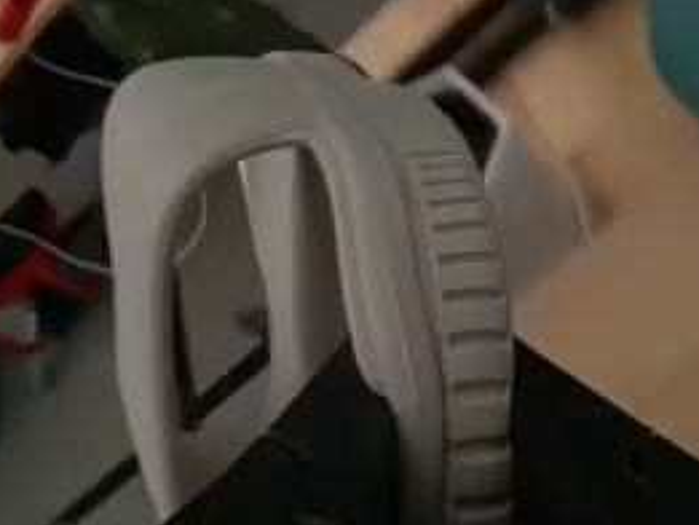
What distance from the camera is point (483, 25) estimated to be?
29.04 inches

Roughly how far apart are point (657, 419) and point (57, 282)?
9.432 feet

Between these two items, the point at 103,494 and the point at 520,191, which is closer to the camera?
the point at 520,191

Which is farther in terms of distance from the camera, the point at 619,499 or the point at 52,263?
the point at 52,263

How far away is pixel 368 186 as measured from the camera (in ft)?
0.31

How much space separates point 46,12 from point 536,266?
179.5 cm

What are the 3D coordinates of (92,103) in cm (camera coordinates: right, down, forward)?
(-83.7, -52.1, 281.5)

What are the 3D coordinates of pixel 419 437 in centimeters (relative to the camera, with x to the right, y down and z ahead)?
(0.7, 1.7, 8.4)

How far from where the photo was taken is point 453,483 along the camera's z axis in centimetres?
8.4

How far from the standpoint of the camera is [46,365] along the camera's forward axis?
315.5cm

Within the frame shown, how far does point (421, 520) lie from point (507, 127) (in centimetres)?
42.8

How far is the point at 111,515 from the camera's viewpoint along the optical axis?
2.50 metres

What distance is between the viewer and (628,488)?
65mm

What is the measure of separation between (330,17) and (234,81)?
2737mm

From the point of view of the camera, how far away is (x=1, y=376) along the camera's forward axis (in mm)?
3383

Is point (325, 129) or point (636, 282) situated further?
point (636, 282)

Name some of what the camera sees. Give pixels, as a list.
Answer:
- strap [143, 226]

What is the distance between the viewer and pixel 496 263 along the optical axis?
0.297 feet
